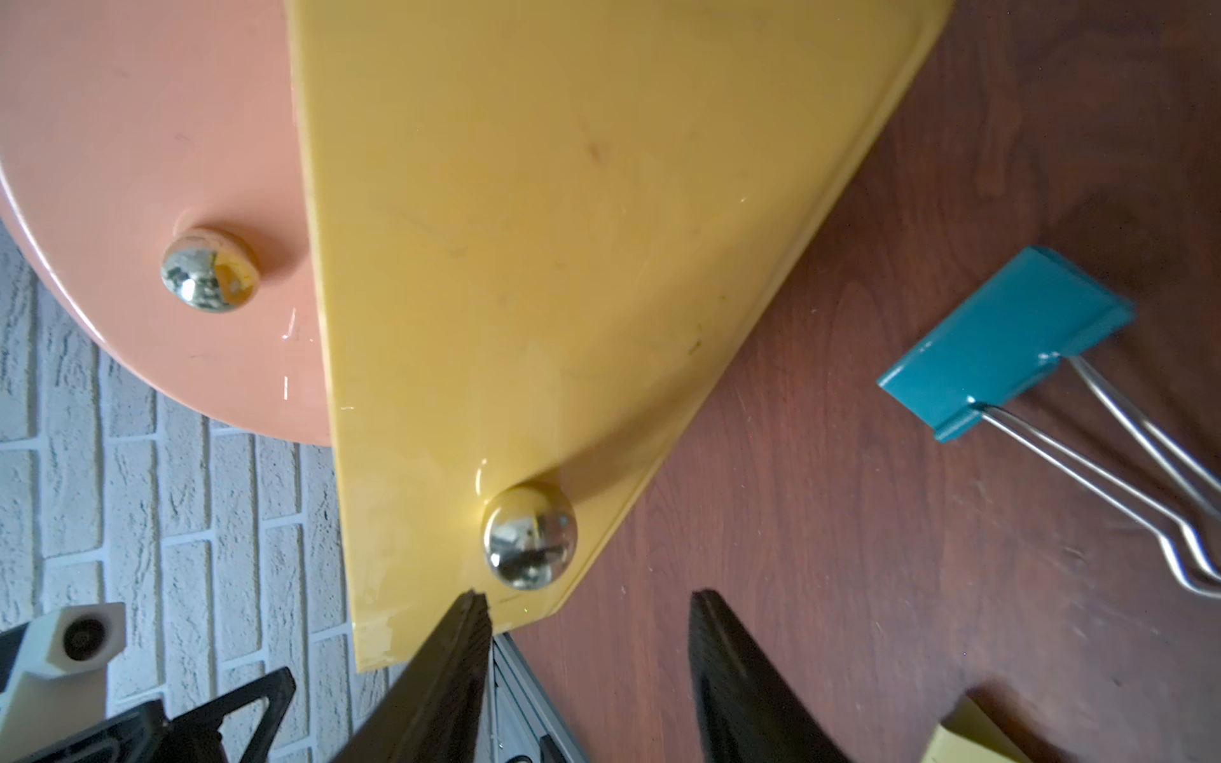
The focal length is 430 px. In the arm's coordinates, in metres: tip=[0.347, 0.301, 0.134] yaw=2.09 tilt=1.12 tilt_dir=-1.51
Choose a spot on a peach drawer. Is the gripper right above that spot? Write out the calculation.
Peach drawer: pixel (166, 166)
Where the gripper would land: (897, 521)
Gap right in the image: about -0.100 m
Gap up in the image: about 0.108 m
Image right, in the arm's axes = (cos(yaw), sin(yaw)) = (cos(2.09), sin(2.09)) = (-0.496, 0.868)
Image up, in the arm's axes = (-sin(yaw), cos(yaw)) = (-0.868, -0.496)
Move = gap right * image right + gap up * image up = -0.100 * (-0.496, 0.868) + 0.108 * (-0.868, -0.496) = (-0.044, -0.140) m
New position = tip + move = (0.347, 0.301) + (-0.044, -0.140) = (0.303, 0.161) m
Length of the move = sqrt((-0.044)^2 + (-0.140)^2) = 0.147 m
Lined up (within 0.02 m)? 0.147 >= 0.02, so no
